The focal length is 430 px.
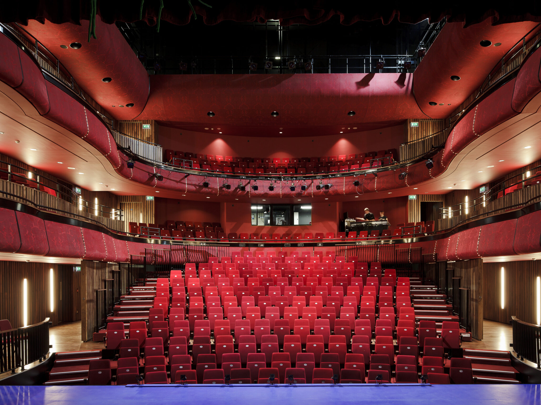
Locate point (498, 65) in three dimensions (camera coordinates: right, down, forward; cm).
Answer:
(603, -362, 1109)

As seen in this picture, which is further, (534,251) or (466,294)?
(466,294)

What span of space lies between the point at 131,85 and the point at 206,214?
21.1ft

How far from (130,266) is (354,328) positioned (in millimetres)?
6964

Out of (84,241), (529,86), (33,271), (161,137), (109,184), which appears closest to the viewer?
(529,86)

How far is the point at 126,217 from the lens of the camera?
16.2 metres

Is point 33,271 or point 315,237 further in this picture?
point 315,237

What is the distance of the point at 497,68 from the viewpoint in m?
11.1

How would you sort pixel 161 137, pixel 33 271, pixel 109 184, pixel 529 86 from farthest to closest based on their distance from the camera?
pixel 161 137, pixel 109 184, pixel 33 271, pixel 529 86

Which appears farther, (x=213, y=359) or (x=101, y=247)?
(x=101, y=247)

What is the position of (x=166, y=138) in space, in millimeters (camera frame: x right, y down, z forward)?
(-4011, -2502, 16713)

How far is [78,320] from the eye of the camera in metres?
12.4

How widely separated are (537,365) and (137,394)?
563cm

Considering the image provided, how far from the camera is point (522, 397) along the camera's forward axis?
3174 millimetres

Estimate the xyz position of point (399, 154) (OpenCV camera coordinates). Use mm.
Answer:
(4684, -1749, 15329)

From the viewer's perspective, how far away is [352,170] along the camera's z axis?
1550 cm

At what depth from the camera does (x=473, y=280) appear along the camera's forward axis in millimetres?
9170

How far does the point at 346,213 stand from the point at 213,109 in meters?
6.75

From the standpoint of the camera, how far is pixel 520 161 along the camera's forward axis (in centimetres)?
1050

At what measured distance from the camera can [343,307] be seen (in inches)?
332

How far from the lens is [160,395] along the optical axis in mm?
3367

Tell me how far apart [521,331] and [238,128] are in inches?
507

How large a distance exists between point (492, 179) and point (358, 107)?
4867 mm
